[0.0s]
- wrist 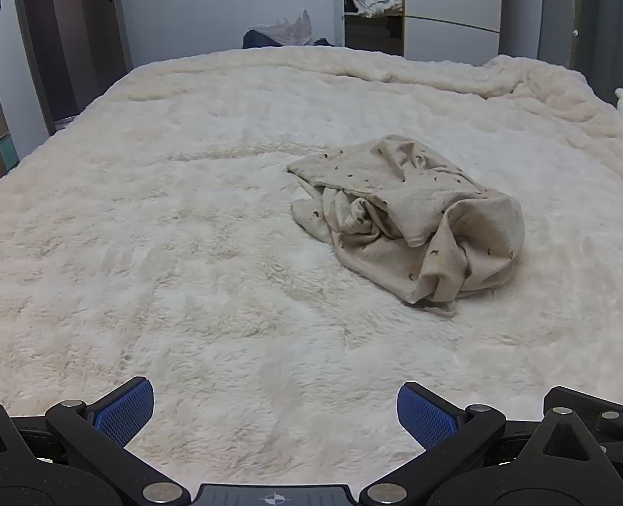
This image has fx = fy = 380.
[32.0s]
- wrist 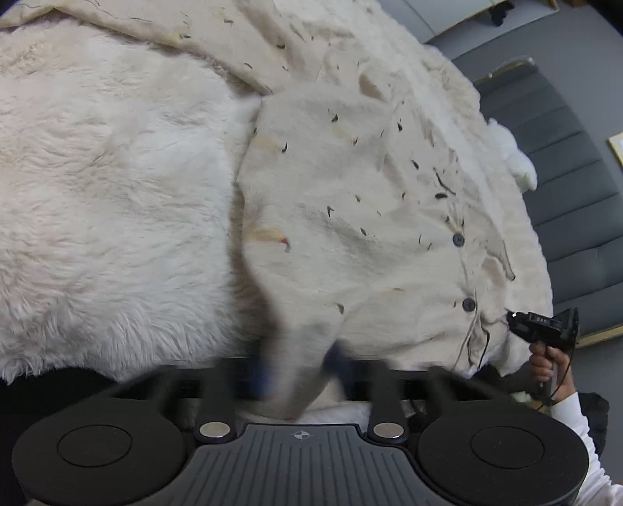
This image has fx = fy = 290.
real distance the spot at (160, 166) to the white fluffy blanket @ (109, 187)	0.035 m
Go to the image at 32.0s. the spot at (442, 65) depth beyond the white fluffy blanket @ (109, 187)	1.047 m
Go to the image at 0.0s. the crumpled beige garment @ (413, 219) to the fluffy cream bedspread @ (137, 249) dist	0.332 m
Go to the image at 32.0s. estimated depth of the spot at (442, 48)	1.773 m
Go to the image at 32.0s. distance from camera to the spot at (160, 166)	0.147 m
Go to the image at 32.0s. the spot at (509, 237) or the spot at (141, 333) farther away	the spot at (509, 237)
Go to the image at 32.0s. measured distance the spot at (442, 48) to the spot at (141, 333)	2.927 m
